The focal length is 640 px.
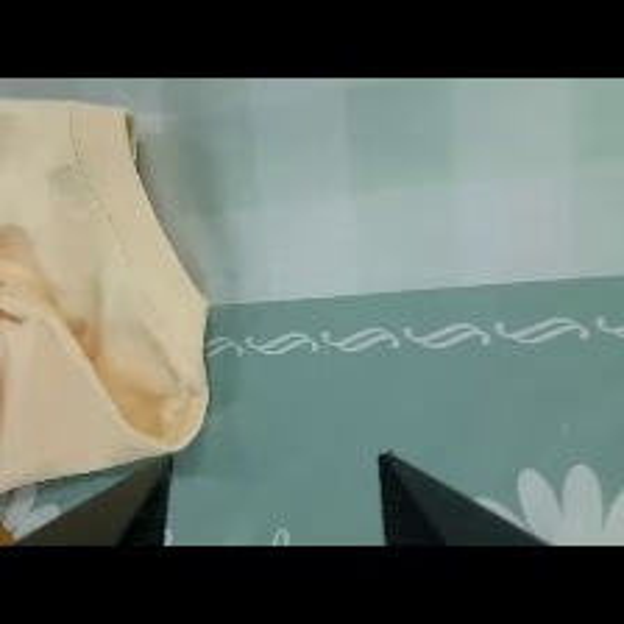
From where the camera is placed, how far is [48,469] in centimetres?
33.6

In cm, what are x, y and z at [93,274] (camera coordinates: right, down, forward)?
(-8.4, -3.4, 30.3)

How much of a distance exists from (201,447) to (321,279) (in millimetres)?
106

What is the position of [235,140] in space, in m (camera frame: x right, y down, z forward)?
(-0.015, -0.090, 0.277)

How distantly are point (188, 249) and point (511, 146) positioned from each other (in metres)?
0.144

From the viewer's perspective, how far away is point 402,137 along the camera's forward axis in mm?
253

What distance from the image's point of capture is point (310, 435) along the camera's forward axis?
0.297 metres

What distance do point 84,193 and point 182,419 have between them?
11.5 cm

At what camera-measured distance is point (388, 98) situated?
0.826 ft

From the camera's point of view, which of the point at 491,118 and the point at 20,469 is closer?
the point at 491,118

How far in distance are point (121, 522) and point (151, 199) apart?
18.8 cm

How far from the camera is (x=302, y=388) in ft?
0.962

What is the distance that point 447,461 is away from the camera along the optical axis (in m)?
0.277

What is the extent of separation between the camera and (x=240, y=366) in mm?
302

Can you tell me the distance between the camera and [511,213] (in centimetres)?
24.6

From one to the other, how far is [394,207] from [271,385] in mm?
98

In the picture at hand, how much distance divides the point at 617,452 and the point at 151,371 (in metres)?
0.204

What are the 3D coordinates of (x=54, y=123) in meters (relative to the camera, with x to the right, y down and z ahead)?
(-0.097, -0.100, 0.288)

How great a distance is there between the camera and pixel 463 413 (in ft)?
0.885
